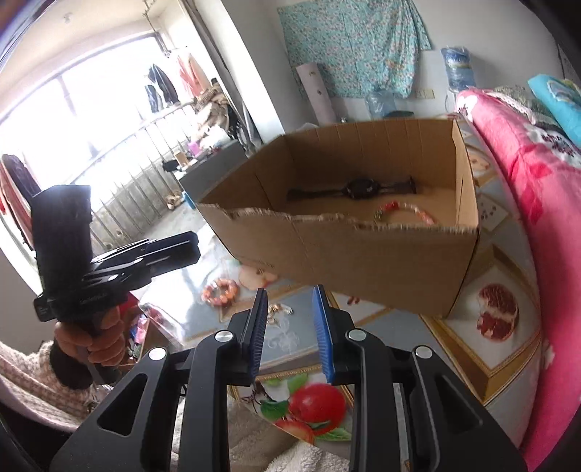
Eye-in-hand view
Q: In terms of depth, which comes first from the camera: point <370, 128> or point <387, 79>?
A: Point <370, 128>.
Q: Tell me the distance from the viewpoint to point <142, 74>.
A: 1.43 meters.
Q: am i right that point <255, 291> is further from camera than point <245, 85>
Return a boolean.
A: False
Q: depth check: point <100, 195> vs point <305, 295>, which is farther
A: Point <100, 195>.
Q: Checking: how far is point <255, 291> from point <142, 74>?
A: 2.57 meters.
